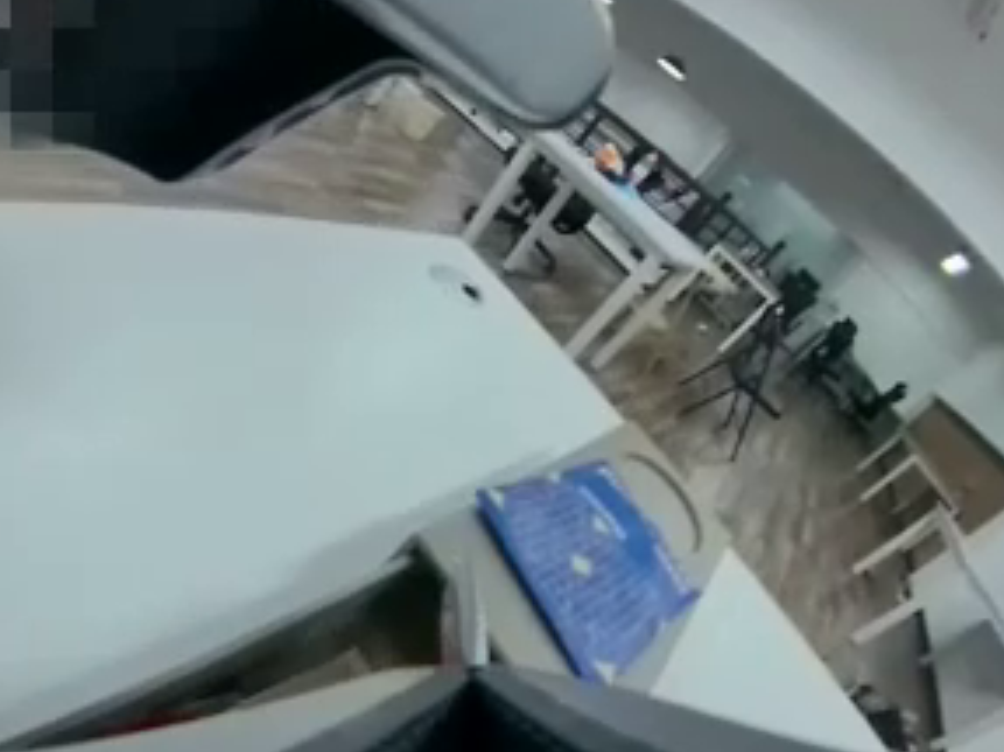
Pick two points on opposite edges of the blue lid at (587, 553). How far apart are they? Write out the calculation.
Physical size ≈ 9.4 cm
Opposite edges: (542, 478), (647, 652)
Size in the image = √((647 - 542)² + (652 - 478)²) = 203 px
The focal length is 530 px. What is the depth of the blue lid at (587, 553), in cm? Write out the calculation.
Depth = focal length · physical size / size in the image = 530 · 9.4 / 203 = 24.5 cm
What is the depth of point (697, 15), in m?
3.634
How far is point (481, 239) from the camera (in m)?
2.896
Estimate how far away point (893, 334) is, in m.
5.029
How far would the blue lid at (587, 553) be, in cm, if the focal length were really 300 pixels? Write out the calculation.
Depth = focal length · physical size / size in the image = 300 · 9.4 / 203 = 13.9 cm
